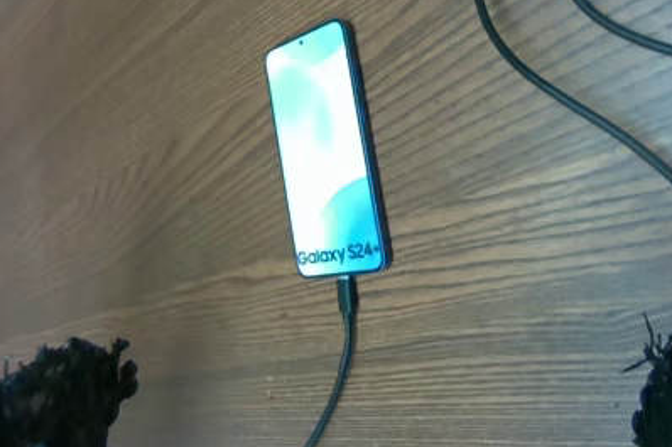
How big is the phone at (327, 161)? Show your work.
Real size: about 15.8 cm
Endpoints: (307, 33), (346, 274)
Size in pixels = sqrt((346 - 307)^2 + (274 - 33)^2) = 244 px
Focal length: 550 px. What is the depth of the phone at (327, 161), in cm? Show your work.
Distance = focal length * real size / size in pixels = 550 * 15.8 / 244 = 35.6 cm
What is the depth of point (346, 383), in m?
0.360
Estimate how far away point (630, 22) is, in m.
0.252
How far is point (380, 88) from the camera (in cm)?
33.6
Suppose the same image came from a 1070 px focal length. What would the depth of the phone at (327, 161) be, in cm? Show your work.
Distance = focal length * real size / size in pixels = 1070 * 15.8 / 244 = 69.3 cm
